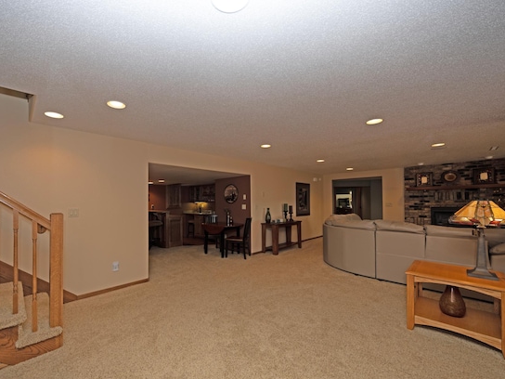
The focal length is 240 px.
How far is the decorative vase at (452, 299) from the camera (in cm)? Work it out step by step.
Endpoints: (452, 286), (453, 317)
Real size ≈ 28.7 cm
Size in the image = sqrt((453 - 452)^2 + (317 - 286)^2) = 31 px
Distance from the camera = focal length * real size / size in the image = 240 * 28.7 / 31 = 222.2 cm
